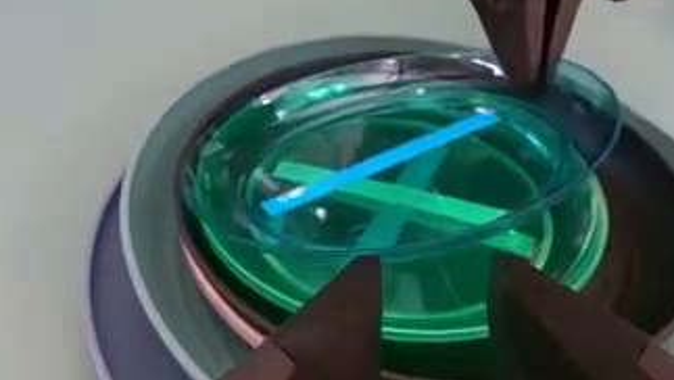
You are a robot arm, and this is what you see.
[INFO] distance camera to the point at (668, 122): 39 centimeters
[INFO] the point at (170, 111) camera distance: 28 centimeters
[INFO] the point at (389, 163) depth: 26 centimeters
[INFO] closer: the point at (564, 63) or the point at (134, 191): the point at (134, 191)
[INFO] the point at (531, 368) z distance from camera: 8 centimeters
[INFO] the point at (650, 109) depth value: 40 centimeters
